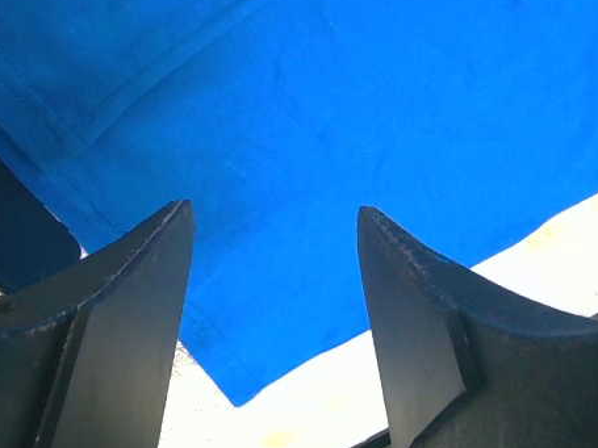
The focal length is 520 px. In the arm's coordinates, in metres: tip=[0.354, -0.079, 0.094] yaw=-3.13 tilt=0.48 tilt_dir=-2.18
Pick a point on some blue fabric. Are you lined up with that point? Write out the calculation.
Blue fabric: at (280, 30)
Where the gripper would land: (221, 111)
Error right in the image ≈ 0.025 m
Error up in the image ≈ 0.032 m
Image right, in the arm's axes = (cos(yaw), sin(yaw)) = (cos(-3.13), sin(-3.13)) = (-1.000, -0.012)
Image up, in the arm's axes = (-sin(yaw), cos(yaw)) = (0.012, -1.000)
Move = error right · image right + error up · image up = 0.025 · (-1.000, -0.012) + 0.032 · (0.012, -1.000) = (-0.025, -0.032) m
New position = tip + move = (0.354, -0.079) + (-0.025, -0.032) = (0.329, -0.111) m
Length of the move = √((-0.025)² + (-0.032)²) = 0.041 m
Lined up (within 0.02 m)? 0.041 ≥ 0.02, so no
